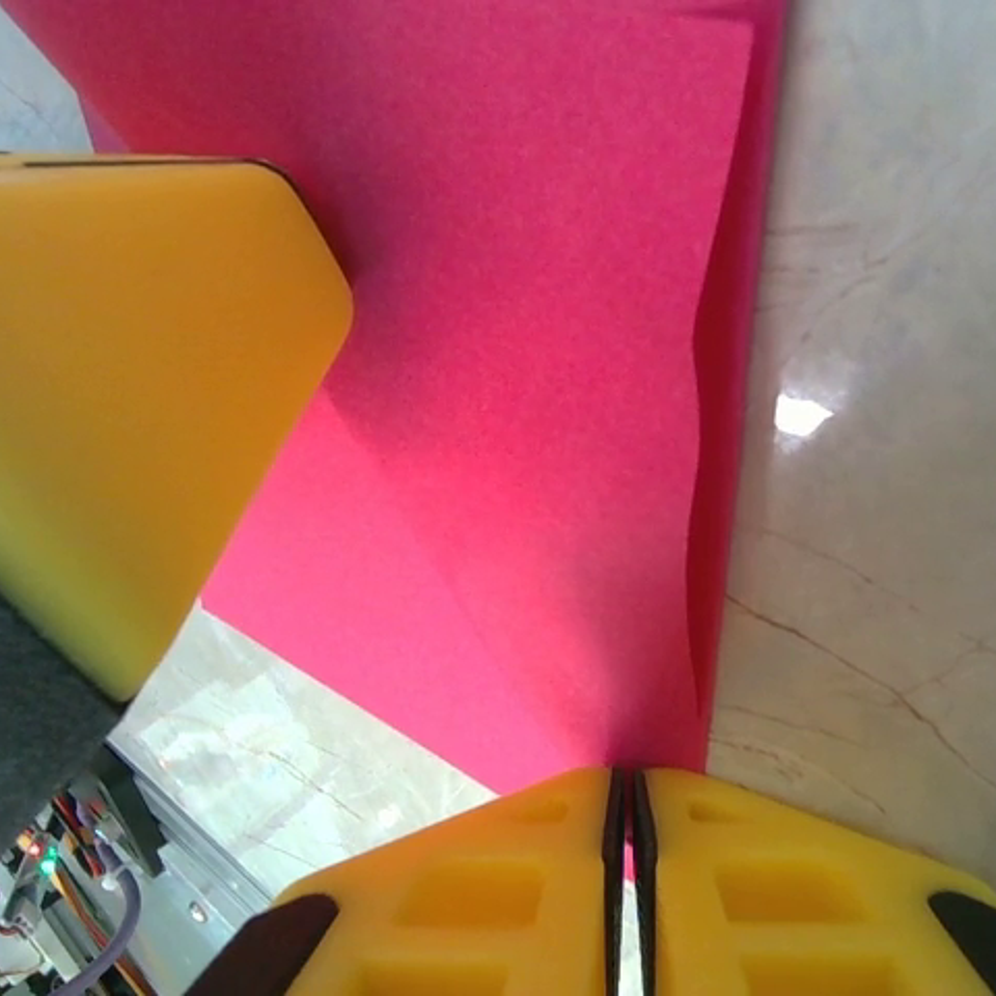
Input: how far to strafe and how far to raise or lower to aim at the paper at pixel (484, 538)
A: left 2 cm, down 3 cm
B: left 2 cm, up 3 cm
Output: B
